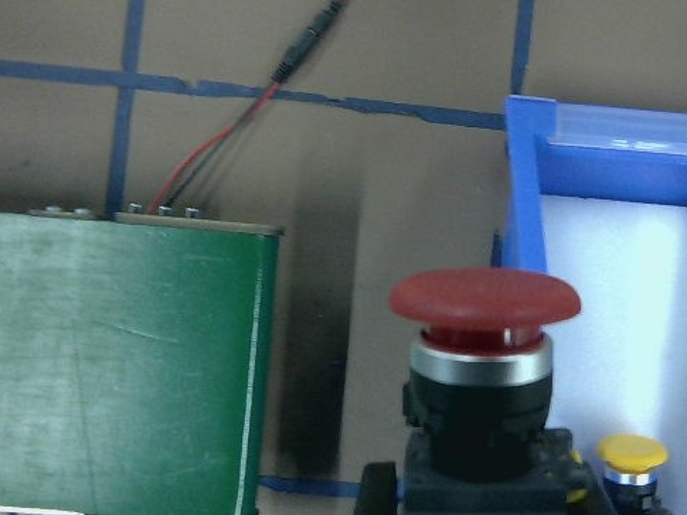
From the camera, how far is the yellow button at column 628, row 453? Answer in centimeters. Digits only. 36.4
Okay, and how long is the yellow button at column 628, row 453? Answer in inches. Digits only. 1.5
